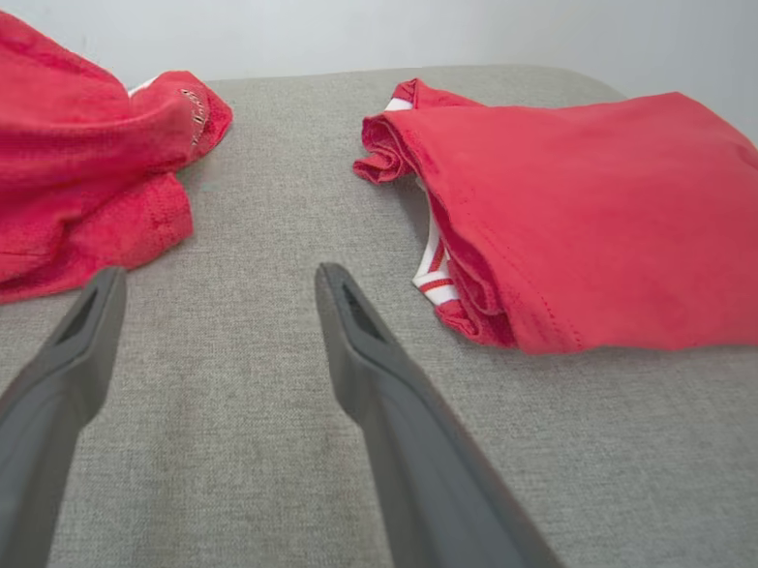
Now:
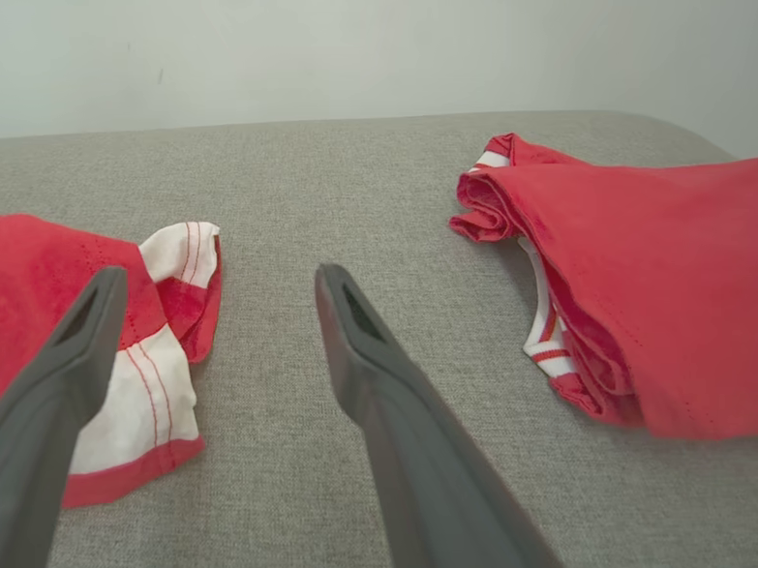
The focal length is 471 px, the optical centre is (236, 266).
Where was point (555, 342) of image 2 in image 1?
[441, 272]
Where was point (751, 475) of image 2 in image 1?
[624, 387]
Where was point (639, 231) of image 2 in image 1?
[523, 163]
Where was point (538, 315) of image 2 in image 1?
[428, 249]
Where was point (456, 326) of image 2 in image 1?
[351, 264]
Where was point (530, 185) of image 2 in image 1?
[424, 125]
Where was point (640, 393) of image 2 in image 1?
[509, 310]
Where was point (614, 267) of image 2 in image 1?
[494, 195]
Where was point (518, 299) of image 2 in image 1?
[412, 236]
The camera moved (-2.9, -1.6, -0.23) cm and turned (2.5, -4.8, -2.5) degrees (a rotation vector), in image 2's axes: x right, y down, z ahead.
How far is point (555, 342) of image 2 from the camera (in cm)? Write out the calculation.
In image 1: (441, 272)
Lens distortion: small
Corrected for the turn = (441, 272) rotated by (-2.5, 4.8, 2.5) degrees = (489, 303)
Disparity in x = 489 − 555 = -66 px
Pixels from centre = 489 − 236 = 253 px
Depth = (focal length × move right − pixels from centre × move ahead) ÷ disparity = (471 × (-2.9) − 253 × (-0.23)) ÷ (-66) = (-1365.9 − (-58.19)) ÷ (-66) = -1307.71 ÷ (-66) = 19.8 cm
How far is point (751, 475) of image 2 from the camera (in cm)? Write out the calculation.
In image 1: (624, 387)
Lens distortion: too large to triangulate
Depth ≈ 15.1 cm
